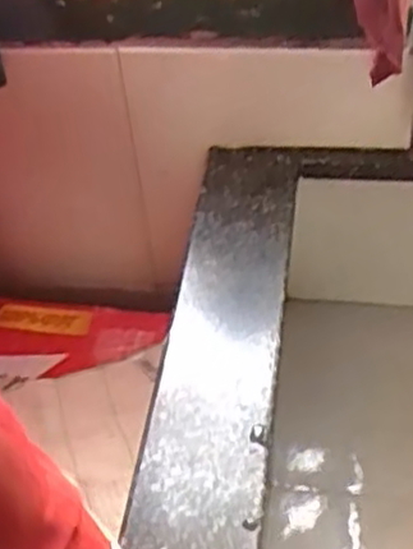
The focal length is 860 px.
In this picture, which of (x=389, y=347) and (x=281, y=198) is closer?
(x=281, y=198)

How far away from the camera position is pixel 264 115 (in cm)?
69.0

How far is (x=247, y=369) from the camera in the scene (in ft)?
1.734

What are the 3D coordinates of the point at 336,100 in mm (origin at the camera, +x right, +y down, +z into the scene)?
(100, -133, 655)

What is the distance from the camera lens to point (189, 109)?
0.701 meters

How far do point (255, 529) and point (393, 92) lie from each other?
346 mm

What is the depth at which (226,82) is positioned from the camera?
0.682 meters

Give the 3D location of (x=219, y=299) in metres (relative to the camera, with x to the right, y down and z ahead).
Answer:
(0.009, 0.017, 0.582)

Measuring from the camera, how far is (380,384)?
72.7 cm

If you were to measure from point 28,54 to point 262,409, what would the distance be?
36.3 cm

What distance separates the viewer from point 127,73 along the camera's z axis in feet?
2.272

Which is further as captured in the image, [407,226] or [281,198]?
[407,226]

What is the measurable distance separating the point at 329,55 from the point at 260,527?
14.18 inches

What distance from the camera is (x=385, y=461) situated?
2.241 feet

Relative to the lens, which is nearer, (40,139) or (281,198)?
(281,198)

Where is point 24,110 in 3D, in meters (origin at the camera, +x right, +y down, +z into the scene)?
(-0.150, -0.136, 0.718)

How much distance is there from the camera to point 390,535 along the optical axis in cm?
64.2

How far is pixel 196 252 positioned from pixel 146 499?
20.8 cm

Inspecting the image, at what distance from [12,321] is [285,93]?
336 mm

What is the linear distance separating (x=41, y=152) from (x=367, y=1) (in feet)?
1.017

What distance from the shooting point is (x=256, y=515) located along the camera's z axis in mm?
459
